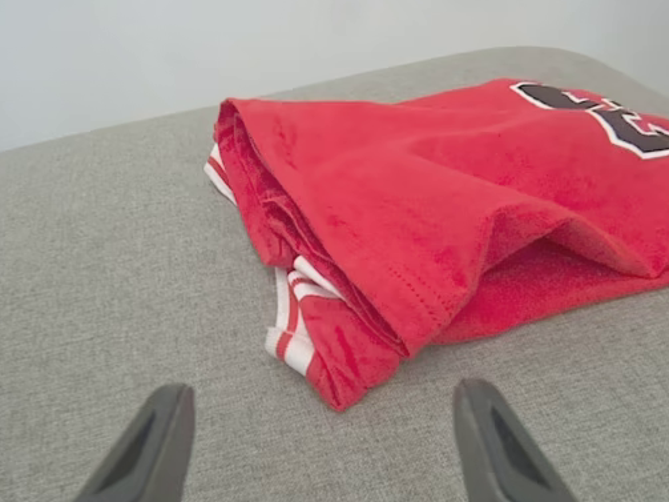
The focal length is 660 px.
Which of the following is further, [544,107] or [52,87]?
[52,87]

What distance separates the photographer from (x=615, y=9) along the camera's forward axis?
677 millimetres

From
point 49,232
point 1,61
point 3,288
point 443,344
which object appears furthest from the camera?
point 1,61

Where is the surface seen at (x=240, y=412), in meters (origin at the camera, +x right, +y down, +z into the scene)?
(-0.031, 0.052, 0.208)

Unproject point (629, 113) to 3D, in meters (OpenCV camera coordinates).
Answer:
(0.129, -0.059, 0.296)

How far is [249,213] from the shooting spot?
28.5 centimetres

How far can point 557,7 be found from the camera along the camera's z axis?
0.662m

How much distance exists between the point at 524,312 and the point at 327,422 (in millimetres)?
79

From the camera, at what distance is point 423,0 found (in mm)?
632

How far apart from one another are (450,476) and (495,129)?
14.9 centimetres

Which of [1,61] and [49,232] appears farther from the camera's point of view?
[1,61]

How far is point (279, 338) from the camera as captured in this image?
8.40 inches

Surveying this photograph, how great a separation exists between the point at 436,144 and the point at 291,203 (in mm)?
62

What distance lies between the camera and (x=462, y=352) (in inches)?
8.69

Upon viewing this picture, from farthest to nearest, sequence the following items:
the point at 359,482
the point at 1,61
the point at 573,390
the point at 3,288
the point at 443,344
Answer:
the point at 1,61 → the point at 3,288 → the point at 443,344 → the point at 573,390 → the point at 359,482

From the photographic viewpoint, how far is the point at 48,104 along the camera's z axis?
23.48 inches

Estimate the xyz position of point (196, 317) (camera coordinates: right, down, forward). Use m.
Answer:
(-0.053, 0.025, 0.250)

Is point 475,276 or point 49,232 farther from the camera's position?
point 49,232

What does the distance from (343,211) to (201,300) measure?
0.067 meters

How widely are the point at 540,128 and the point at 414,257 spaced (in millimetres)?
98

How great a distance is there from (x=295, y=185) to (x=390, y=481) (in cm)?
11.4

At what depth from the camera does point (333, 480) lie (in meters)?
0.185

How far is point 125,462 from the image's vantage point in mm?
88
